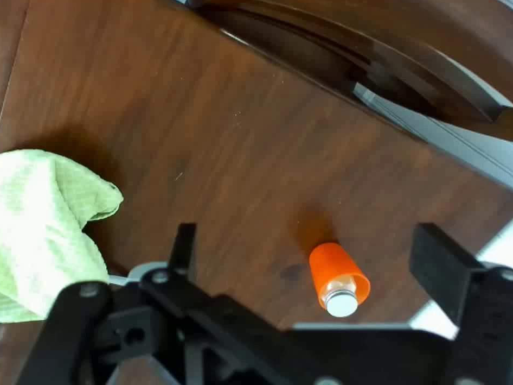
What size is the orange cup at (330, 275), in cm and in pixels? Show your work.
Physical size ~ 10.9 cm
Opposite edges: (311, 251), (357, 308)
Size in pixels = sqrt((357 - 311)**2 + (308 - 251)**2) = 73 px
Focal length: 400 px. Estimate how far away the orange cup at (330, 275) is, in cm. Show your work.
Depth = focal length * physical size / size in pixels = 400 * 10.9 / 73 = 59.7 cm
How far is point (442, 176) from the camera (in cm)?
60.6
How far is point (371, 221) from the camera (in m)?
0.633
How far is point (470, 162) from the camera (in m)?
0.615
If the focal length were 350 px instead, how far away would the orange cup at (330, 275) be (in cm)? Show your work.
Depth = focal length * physical size / size in pixels = 350 * 10.9 / 73 = 52.3 cm
